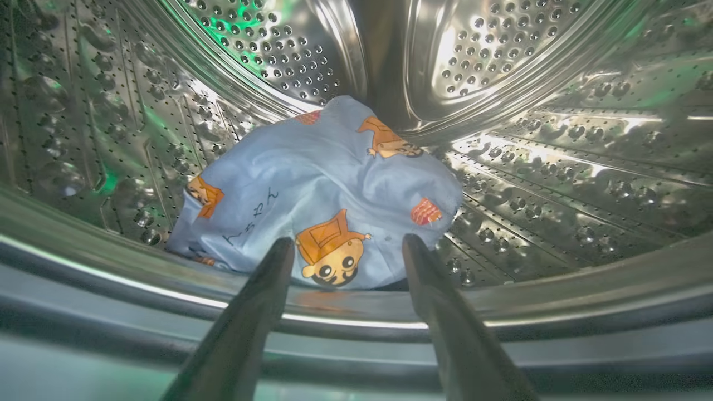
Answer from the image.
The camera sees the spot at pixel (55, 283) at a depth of 11.9 cm.
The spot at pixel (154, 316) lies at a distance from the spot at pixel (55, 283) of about 4.6 cm.
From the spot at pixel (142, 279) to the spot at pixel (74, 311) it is 2.9 cm.
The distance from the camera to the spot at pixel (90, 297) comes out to 12.6 cm.
